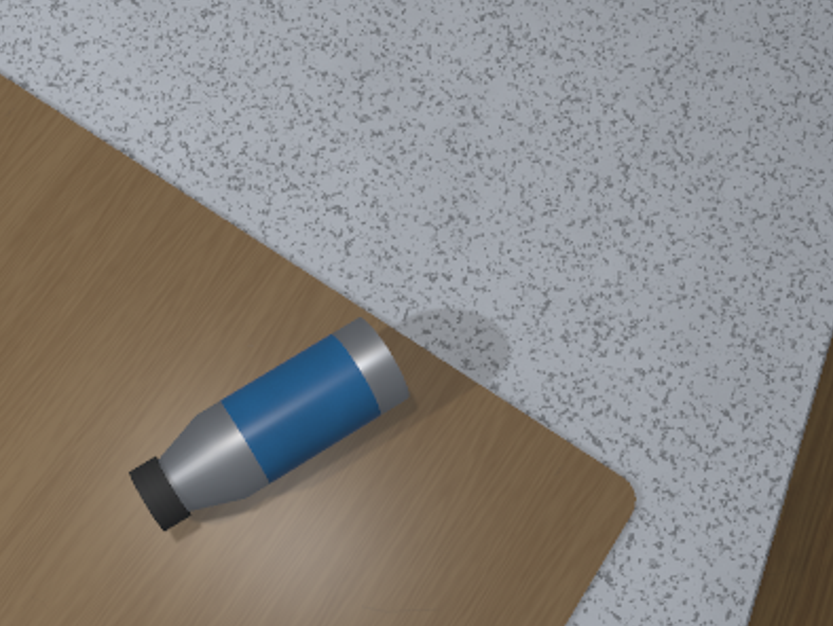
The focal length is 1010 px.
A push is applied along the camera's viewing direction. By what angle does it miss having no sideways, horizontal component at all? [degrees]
18
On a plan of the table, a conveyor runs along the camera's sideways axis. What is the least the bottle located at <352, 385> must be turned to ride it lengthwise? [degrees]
33
